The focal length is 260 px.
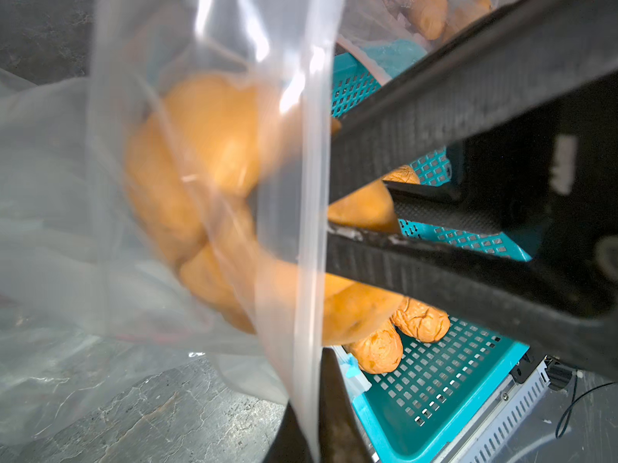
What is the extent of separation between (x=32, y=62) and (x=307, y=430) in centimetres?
42.6

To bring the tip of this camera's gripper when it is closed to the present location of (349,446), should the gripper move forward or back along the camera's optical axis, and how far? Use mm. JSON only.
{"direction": "back", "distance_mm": 37}

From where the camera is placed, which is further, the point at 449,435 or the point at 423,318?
the point at 423,318

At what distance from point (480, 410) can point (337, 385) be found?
17.06 inches

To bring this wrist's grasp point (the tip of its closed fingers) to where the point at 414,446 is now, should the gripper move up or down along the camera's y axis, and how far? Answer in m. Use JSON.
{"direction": "down", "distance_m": 0.135}

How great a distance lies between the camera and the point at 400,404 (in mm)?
277

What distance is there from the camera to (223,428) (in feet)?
0.945

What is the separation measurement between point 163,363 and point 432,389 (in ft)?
0.931

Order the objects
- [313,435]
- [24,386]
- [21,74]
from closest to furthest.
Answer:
1. [313,435]
2. [24,386]
3. [21,74]

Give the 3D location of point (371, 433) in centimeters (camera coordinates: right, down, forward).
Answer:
(5.3, 15.8, 22.2)

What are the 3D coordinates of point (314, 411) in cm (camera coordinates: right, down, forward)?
(0.2, 4.1, 6.5)

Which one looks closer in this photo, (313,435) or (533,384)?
(313,435)

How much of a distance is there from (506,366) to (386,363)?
12.3cm

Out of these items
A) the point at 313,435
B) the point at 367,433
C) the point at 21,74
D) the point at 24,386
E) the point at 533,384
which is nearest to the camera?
the point at 313,435

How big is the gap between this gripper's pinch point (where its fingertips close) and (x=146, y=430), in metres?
0.276

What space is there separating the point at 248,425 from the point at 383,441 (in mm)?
151

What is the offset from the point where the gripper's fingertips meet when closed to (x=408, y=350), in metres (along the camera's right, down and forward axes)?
(0.123, 0.095, 0.235)

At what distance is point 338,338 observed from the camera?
0.095m

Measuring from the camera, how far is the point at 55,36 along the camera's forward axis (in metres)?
0.291

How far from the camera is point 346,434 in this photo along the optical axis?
62 mm

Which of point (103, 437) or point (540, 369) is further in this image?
point (540, 369)

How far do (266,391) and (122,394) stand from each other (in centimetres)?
14.1

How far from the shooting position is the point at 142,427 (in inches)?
10.64

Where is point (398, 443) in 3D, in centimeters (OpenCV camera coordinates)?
(8.3, 18.2, 24.1)

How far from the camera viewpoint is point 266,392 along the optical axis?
0.988ft

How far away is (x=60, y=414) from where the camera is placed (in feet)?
0.840

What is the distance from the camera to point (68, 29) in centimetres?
29.5
